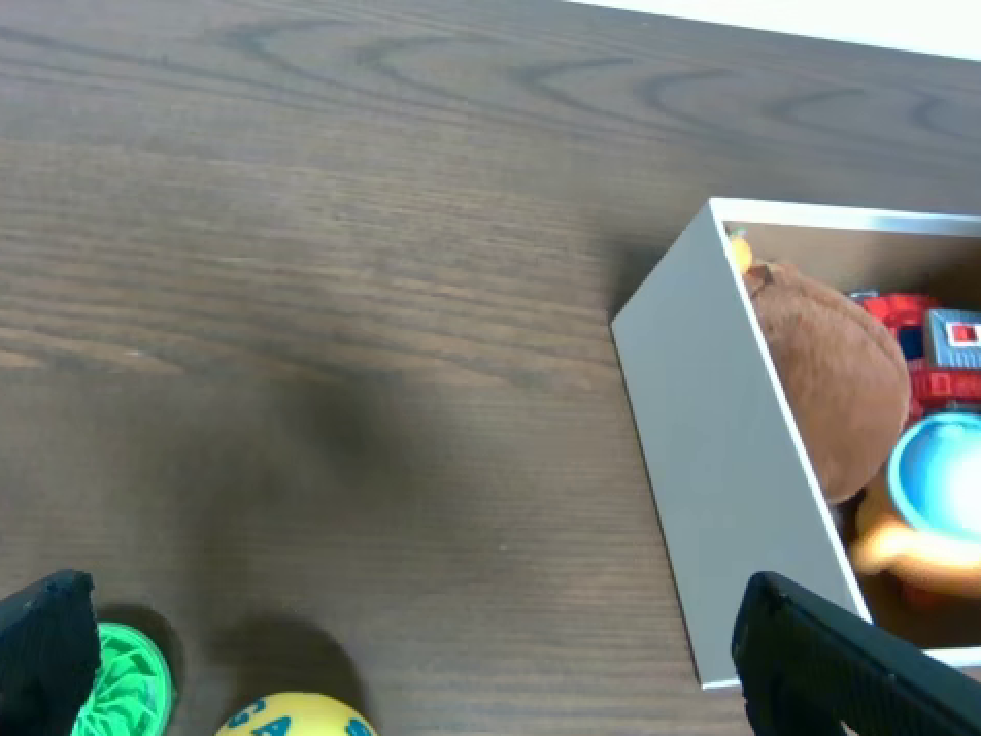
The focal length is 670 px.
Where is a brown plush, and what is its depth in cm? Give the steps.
Position in the image: (835, 349)
Edges: (807, 278), (879, 466)
Apparent size = √((879 − 807)² + (466 − 278)²) = 201 px
Real size ≈ 8.4 cm
Depth = focal length × real size ÷ apparent size = 670 × 8.4 ÷ 201 = 28.0 cm
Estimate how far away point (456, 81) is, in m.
0.450
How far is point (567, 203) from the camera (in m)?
0.413
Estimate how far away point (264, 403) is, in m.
0.315
